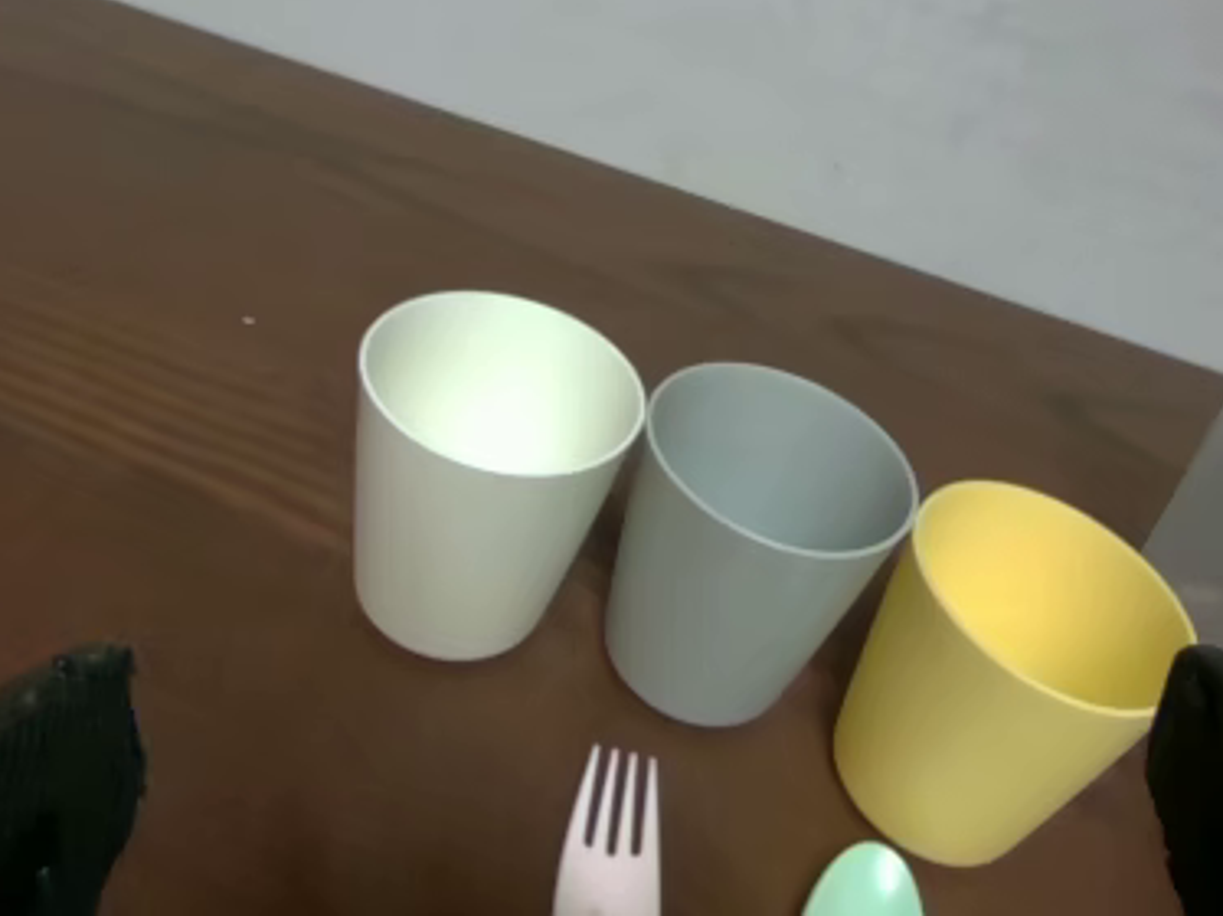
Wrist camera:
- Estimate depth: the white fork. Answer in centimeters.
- roughly 26.0 cm
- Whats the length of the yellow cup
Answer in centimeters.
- roughly 10.1 cm
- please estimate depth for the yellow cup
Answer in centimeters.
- roughly 26.0 cm
